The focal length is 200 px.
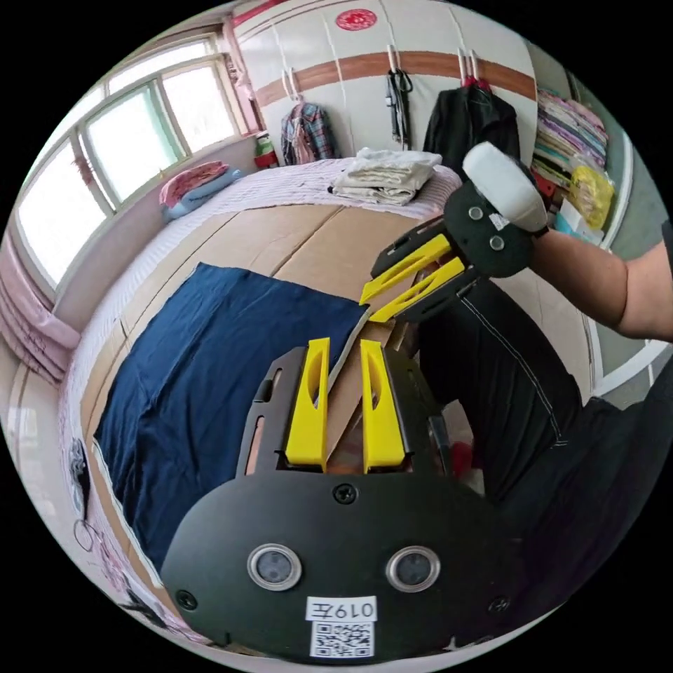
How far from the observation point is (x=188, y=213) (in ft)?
5.397

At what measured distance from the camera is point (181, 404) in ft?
1.354

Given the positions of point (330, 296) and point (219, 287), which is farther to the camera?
point (219, 287)

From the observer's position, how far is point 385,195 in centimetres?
73.9

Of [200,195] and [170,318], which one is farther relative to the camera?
[200,195]

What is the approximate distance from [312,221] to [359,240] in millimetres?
253

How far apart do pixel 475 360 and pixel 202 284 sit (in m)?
0.925

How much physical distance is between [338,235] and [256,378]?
0.520 m

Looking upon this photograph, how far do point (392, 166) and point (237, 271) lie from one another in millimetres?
771

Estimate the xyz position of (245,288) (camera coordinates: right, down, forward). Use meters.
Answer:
(-0.291, -0.163, 0.557)

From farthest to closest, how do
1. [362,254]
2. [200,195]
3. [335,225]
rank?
1. [200,195]
2. [335,225]
3. [362,254]

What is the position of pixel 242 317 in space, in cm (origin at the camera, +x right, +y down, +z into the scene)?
(-26.7, -6.4, 50.2)

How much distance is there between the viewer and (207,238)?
0.917 meters

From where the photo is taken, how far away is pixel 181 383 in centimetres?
44.2

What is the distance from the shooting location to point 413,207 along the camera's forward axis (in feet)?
2.281

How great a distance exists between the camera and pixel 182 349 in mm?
499

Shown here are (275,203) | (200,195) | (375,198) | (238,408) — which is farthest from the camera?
(200,195)

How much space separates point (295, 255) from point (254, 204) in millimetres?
966

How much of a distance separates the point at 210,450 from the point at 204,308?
0.447 meters

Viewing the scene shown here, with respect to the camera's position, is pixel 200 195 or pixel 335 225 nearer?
pixel 335 225

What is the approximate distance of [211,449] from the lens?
352mm

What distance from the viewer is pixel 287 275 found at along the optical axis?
1.812ft

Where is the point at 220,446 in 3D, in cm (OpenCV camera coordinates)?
(-26.3, 23.1, 35.3)
